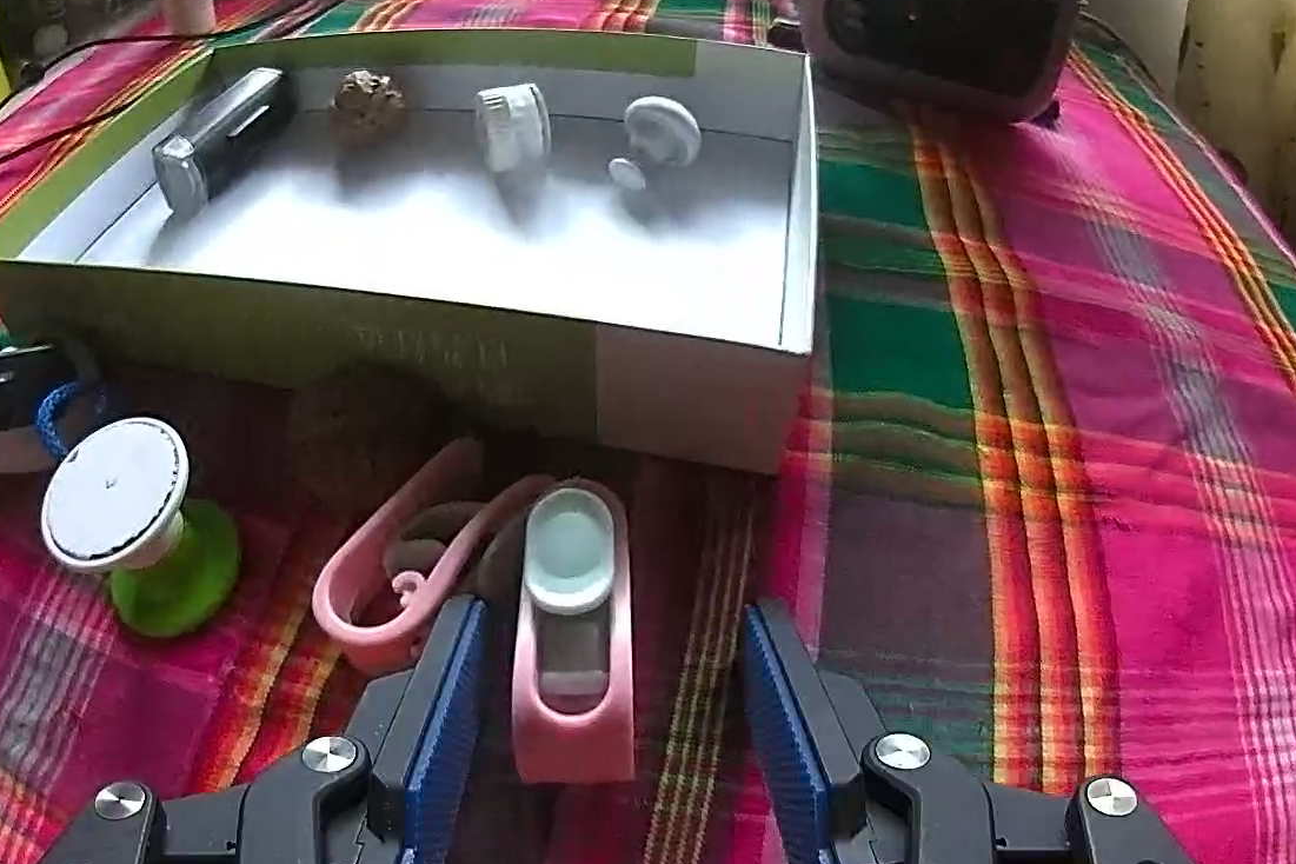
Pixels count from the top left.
The z-distance from the camera to the pink clip at pixel x=576, y=607 is one hundred eight millimetres.
In reality, the pink clip at pixel x=576, y=607 is seventeen millimetres wide.
When the pink holder at pixel x=569, y=740 and the box at pixel x=622, y=283 are compared by distance to the camera, the closer is the pink holder.
distance from the pink clip at pixel x=576, y=607 to the pink holder at pixel x=569, y=740 is roughly twenty millimetres
